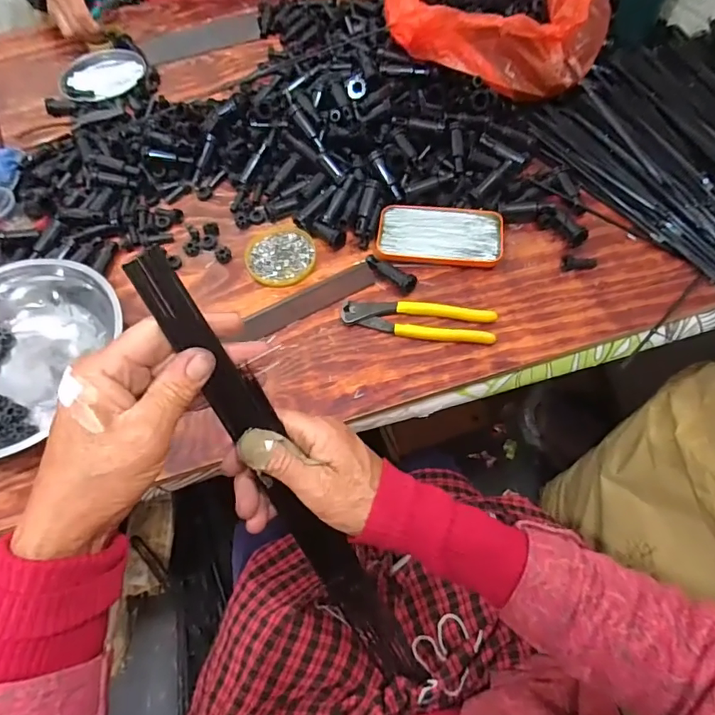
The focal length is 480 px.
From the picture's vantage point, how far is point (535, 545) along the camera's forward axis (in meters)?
0.312

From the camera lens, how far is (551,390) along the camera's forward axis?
4.001 feet

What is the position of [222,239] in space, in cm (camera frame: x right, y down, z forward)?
(-17.0, -15.0, 60.8)

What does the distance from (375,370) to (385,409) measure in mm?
44

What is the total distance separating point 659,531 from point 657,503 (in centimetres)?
5.0

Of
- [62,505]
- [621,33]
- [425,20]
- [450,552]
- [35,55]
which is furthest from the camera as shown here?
[35,55]

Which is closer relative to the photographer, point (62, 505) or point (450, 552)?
point (62, 505)

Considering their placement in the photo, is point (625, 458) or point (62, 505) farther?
point (625, 458)

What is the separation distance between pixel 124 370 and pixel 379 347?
11.95 inches

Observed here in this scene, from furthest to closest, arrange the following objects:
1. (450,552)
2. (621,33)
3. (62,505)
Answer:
(621,33) → (450,552) → (62,505)

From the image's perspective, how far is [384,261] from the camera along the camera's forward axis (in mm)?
571

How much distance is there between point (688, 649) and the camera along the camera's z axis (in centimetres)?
27.6

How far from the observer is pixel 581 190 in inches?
24.14

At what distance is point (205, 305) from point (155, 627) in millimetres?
849

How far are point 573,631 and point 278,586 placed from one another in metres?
0.370

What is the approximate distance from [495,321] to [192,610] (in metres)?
0.927

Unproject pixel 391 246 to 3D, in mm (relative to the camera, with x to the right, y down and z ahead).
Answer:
(41, -133, 577)

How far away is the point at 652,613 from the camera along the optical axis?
0.293m

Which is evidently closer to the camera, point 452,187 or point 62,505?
point 62,505

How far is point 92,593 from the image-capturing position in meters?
0.252

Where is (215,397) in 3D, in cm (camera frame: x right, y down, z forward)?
(-8.8, 2.5, 29.7)

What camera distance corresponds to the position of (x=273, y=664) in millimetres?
505

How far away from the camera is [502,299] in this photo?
54.6cm
